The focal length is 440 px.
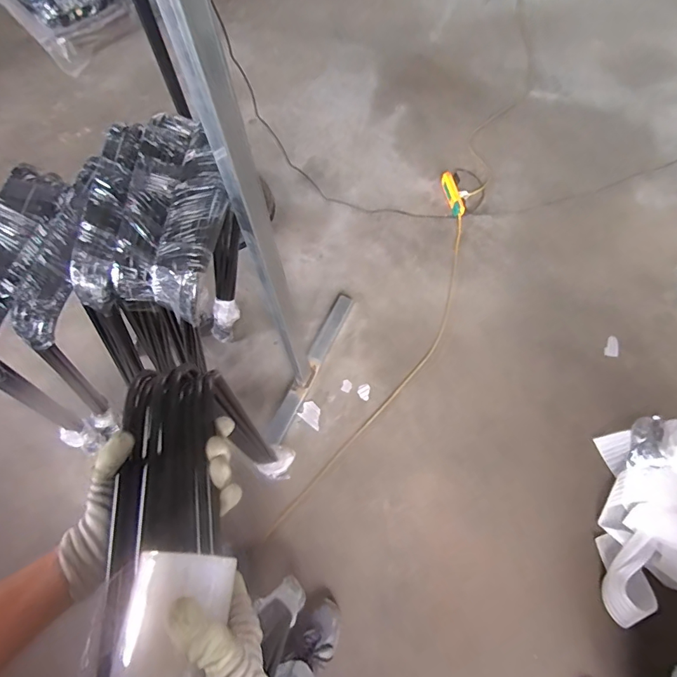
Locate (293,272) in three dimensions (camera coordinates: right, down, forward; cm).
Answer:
(-16.3, -24.0, 159.4)

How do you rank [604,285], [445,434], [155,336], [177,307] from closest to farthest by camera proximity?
[177,307] → [155,336] → [445,434] → [604,285]

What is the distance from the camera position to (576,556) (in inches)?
45.20

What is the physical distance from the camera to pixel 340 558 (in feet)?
3.827

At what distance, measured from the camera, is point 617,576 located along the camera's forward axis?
107.1cm

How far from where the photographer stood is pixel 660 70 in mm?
1878

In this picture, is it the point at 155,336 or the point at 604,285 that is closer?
the point at 155,336

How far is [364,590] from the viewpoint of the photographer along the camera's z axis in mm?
1133

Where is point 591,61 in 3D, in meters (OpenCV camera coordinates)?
(1.124, -1.228, 1.940)

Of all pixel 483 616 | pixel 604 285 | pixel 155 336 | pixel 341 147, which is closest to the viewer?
pixel 155 336

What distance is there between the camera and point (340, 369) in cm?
142.2

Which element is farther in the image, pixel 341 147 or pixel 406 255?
pixel 341 147

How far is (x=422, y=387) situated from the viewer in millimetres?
1371

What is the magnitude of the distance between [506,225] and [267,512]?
128.9 centimetres

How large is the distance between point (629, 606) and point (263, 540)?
911mm

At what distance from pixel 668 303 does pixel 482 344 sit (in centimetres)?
63.0

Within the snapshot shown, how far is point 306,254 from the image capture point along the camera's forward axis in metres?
1.627

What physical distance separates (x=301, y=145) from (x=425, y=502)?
1.440 meters

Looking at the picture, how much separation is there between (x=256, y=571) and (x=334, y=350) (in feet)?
2.226

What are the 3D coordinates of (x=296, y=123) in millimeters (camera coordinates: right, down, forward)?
(-175, -906, 1843)

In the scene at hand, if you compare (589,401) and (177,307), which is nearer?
(177,307)

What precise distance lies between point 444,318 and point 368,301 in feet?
0.880

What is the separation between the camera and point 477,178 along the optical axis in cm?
171.2
